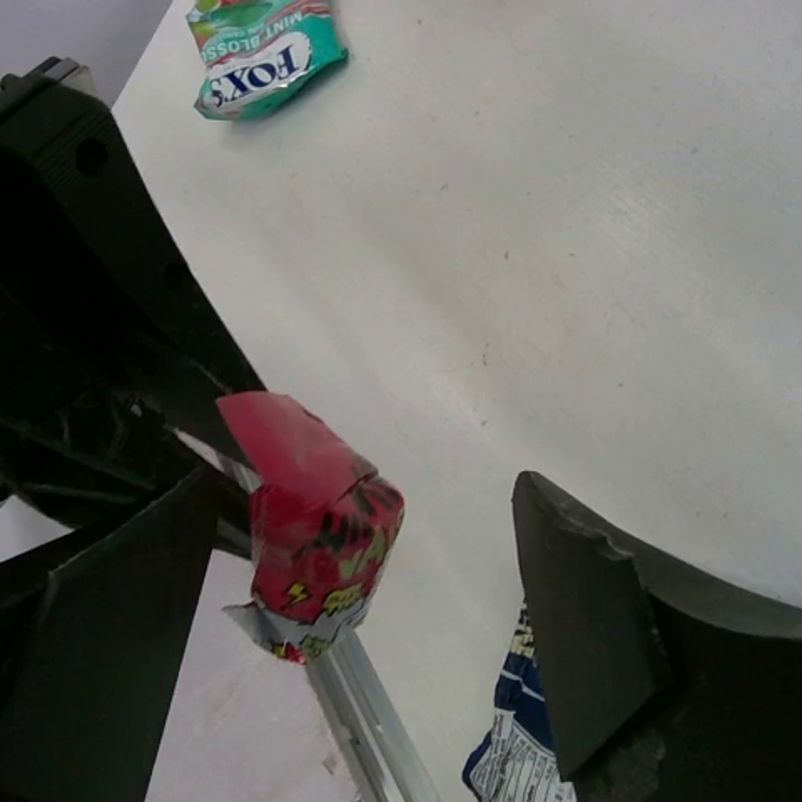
Query: need to line the fingers up with the green snack packet, which way, left or right?
Result: Left
Query: Tool tip moves 800 millimeters along its heading. Still short of the green snack packet afterwards? Reply YES or NO.
Result: NO
